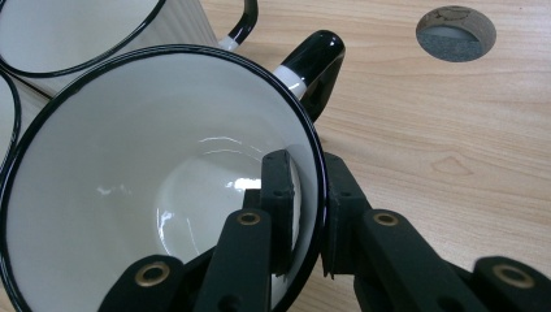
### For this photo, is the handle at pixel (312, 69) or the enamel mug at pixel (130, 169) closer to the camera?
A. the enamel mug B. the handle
B.

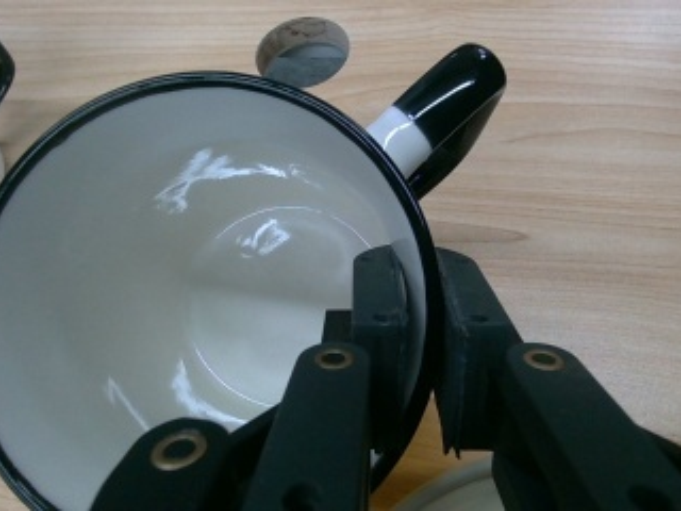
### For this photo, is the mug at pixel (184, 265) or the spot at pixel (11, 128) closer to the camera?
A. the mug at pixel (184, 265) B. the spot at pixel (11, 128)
A.

